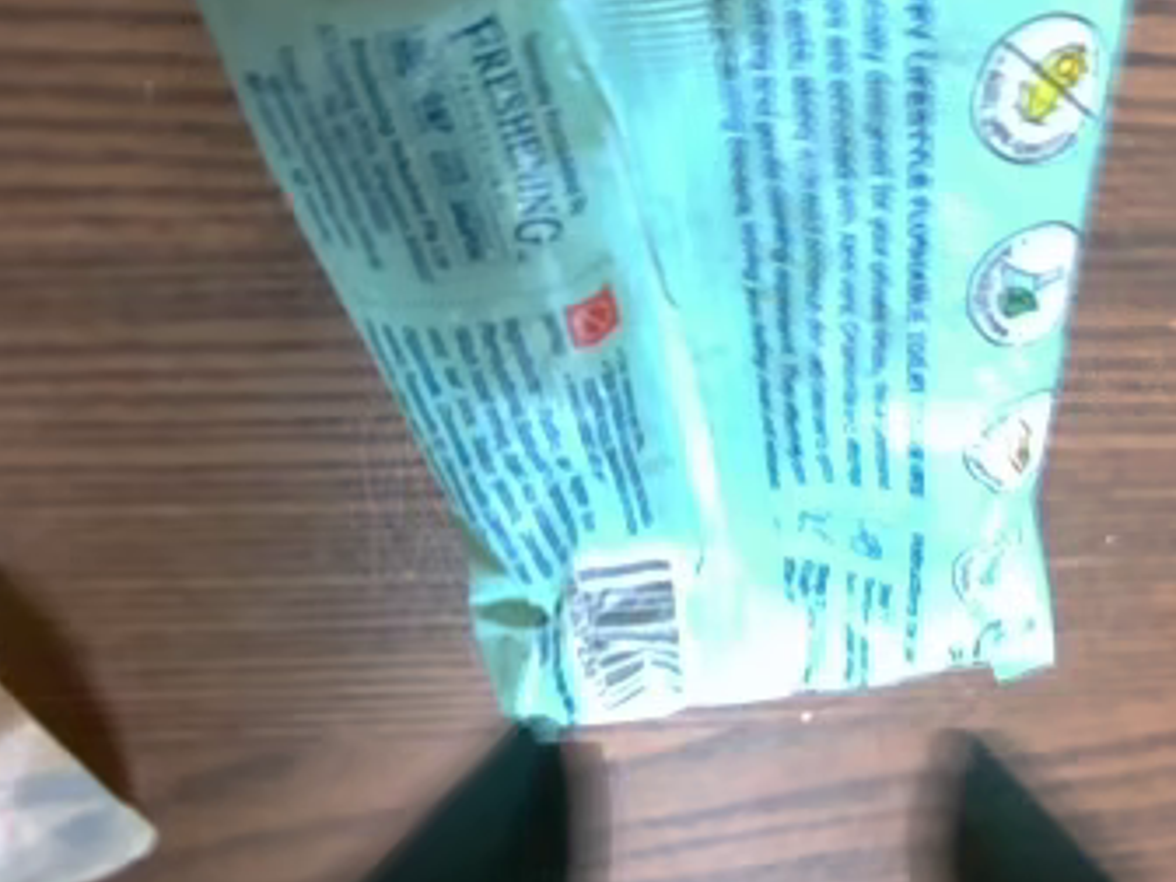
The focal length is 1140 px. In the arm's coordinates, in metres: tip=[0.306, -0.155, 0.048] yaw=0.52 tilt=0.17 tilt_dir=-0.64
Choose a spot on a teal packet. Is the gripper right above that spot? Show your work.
Teal packet: at (677, 71)
Where the gripper would land: (714, 485)
Error right in the picture ≈ -0.003 m
Error up in the picture ≈ 0.050 m
Picture right, in the arm's axes = (cos(yaw), sin(yaw)) = (cos(0.52), sin(0.52)) = (0.868, 0.497)
Picture up, in the arm's axes = (-sin(yaw), cos(yaw)) = (-0.497, 0.868)
Move = error right * picture right + error up * picture up = -0.003 * (0.868, 0.497) + 0.050 * (-0.497, 0.868) = (-0.027, 0.042) m
Goal = tip + move = (0.306, -0.155) + (-0.027, 0.042) = (0.279, -0.113) m
Distance to move = sqrt((-0.027)^2 + 0.042^2) = 0.050 m
Lined up (within 0.02 m)? 0.050 >= 0.02, so no
